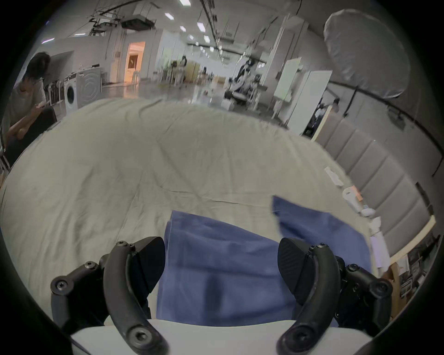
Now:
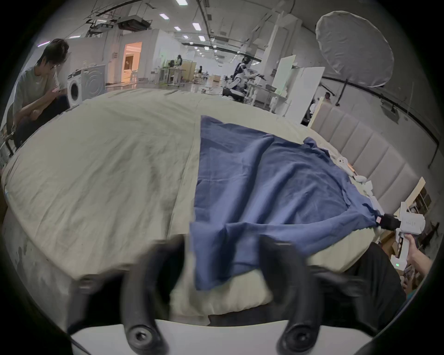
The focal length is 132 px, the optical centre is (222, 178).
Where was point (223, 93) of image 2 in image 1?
[225, 96]
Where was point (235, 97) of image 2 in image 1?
[237, 100]
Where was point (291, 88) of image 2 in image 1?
[296, 92]
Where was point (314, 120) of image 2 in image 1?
[320, 131]
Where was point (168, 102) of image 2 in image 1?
[134, 123]
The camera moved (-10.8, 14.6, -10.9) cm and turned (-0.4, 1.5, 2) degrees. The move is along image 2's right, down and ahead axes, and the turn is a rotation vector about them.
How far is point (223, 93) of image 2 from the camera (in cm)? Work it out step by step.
Same point in image 1: (225, 96)
Lens distortion: too large to triangulate
Depth ≈ 352.2 cm
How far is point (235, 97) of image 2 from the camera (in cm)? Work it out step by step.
Same point in image 1: (237, 100)
Lens distortion: too large to triangulate
Depth ≈ 350.1 cm
